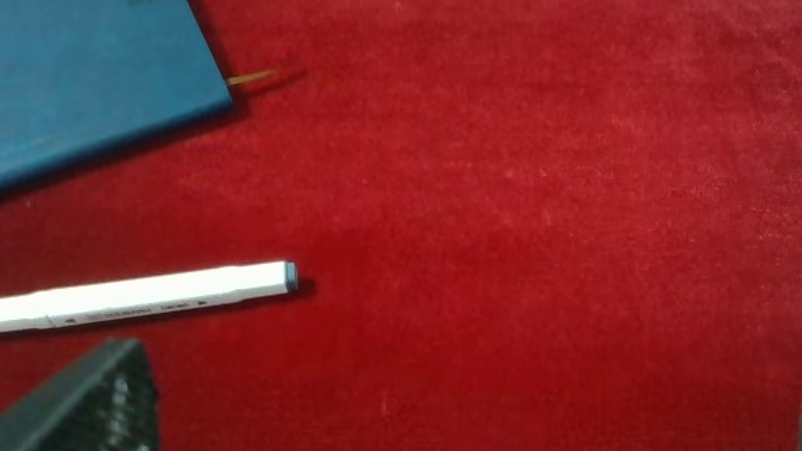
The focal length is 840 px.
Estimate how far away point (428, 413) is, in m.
0.379
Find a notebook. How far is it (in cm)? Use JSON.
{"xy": [106, 62], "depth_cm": 50.6}
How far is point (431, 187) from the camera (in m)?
0.461
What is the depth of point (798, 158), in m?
0.470
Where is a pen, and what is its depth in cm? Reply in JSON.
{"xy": [122, 299], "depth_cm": 40.4}
